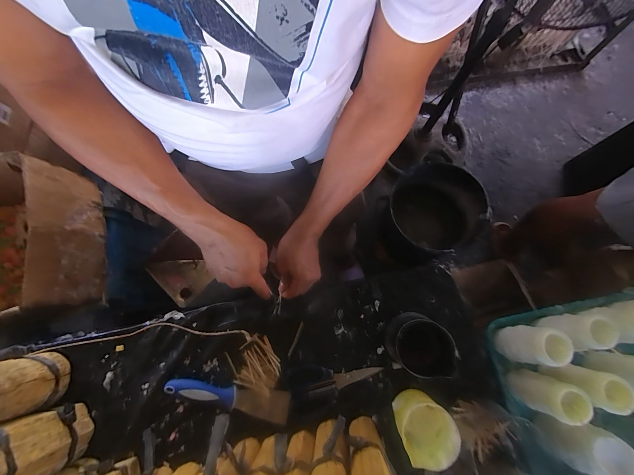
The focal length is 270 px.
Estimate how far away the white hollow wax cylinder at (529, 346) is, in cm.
44.5
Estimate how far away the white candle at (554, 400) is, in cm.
42.0
